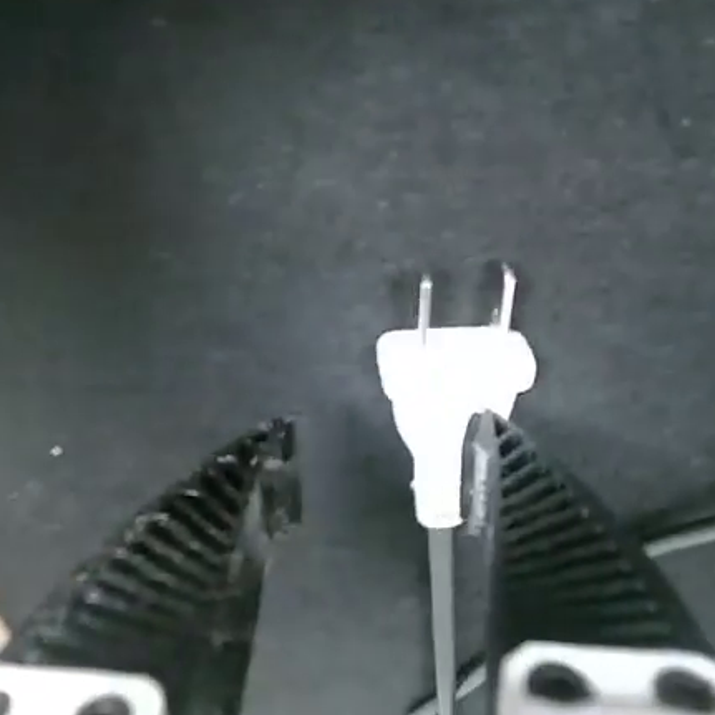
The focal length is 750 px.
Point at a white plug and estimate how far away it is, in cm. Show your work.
Position in the image: (448, 374)
Endpoints: (394, 412), (534, 377)
Size in pixels = sqrt((534 - 394)^2 + (412 - 377)^2) = 144 px
True size ≈ 2.4 cm
Distance = focal length * true size / size in pixels = 750 * 2.4 / 144 = 12.5 cm
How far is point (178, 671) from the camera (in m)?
0.083
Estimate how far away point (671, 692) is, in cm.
7.4
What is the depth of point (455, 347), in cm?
12.5
